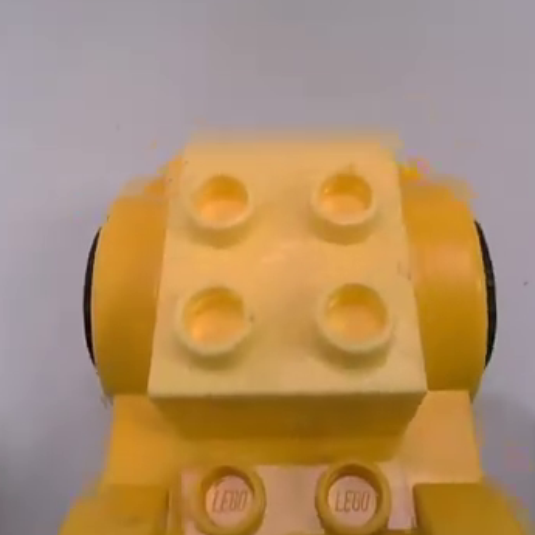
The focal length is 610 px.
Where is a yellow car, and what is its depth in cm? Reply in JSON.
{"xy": [289, 430], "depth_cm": 7.7}
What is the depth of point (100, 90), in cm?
14.8
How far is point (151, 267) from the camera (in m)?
0.084
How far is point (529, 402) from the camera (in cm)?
10.4
